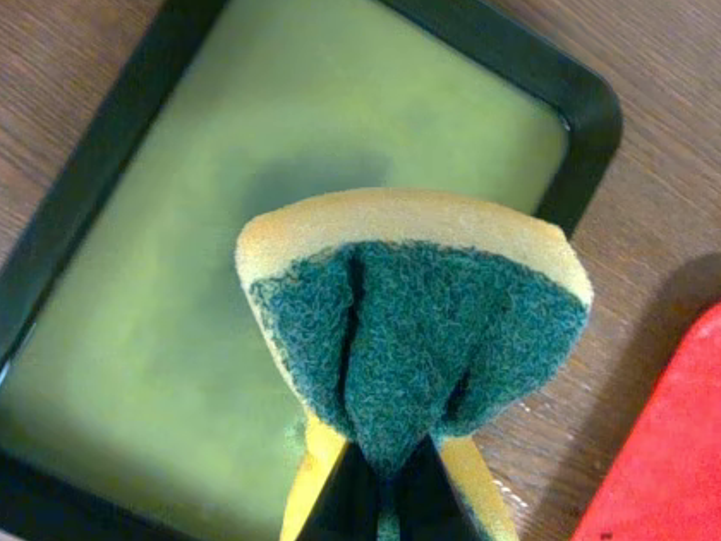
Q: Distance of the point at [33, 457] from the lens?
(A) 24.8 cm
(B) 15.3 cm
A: (A) 24.8 cm
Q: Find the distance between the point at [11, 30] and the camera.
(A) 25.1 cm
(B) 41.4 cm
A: (A) 25.1 cm
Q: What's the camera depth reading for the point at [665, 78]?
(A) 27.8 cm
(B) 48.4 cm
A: (A) 27.8 cm
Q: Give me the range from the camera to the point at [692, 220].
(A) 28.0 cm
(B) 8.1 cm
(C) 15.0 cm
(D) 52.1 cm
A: (A) 28.0 cm
